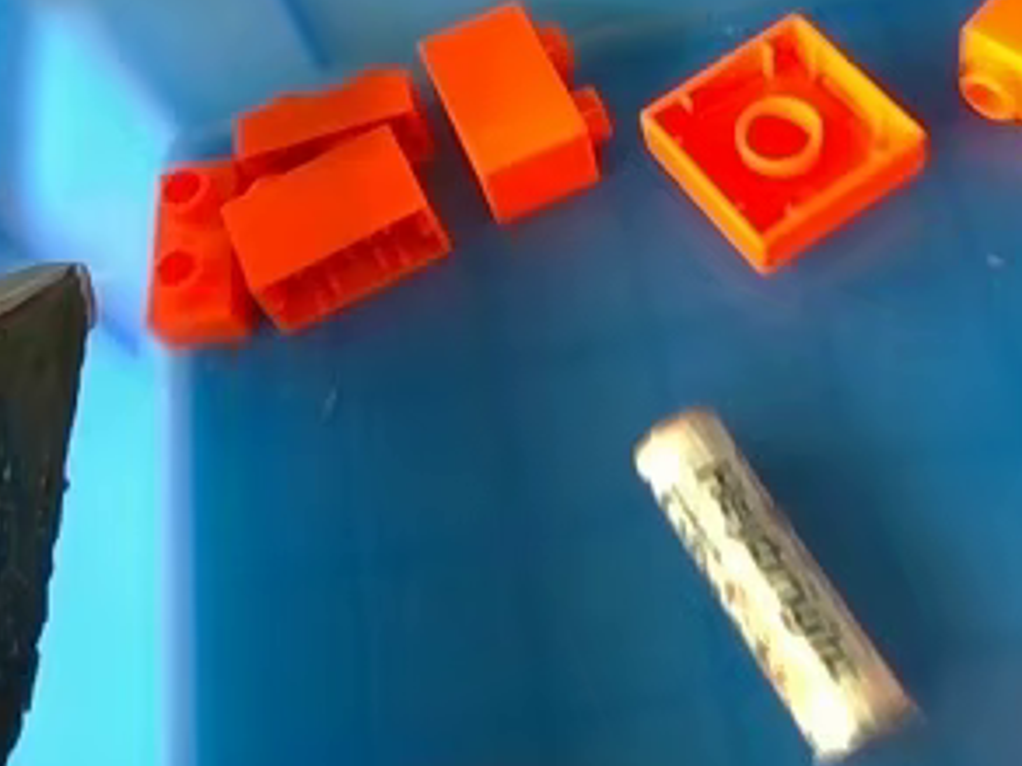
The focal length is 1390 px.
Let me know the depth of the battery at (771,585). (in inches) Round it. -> Estimated at 7 in.
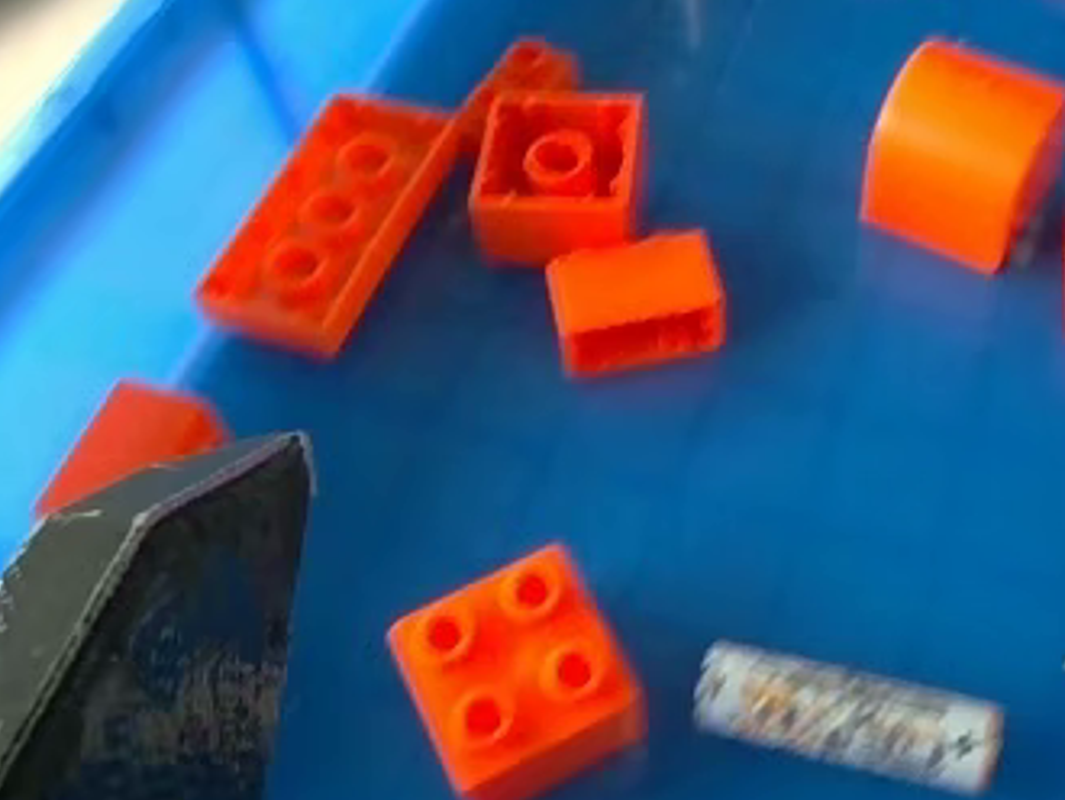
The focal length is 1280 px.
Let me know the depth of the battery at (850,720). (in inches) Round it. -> Estimated at 8 in.
